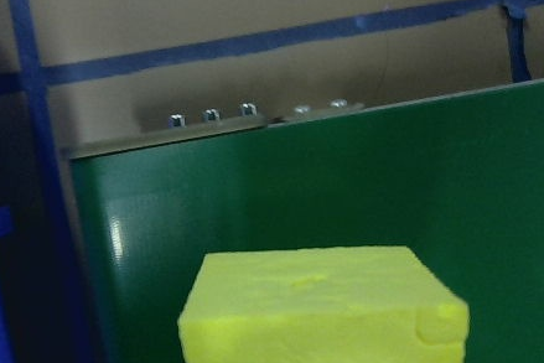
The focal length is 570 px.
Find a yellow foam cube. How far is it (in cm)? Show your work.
Location: (324, 353)
Opposite edges: (185, 355), (462, 355)
Size in pixels = 462 - 185 = 277 px
Real size ≈ 5.8 cm
Depth = focal length * real size / size in pixels = 570 * 5.8 / 277 = 11.9 cm
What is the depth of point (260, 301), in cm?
12.5
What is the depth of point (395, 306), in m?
0.119
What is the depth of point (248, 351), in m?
0.119
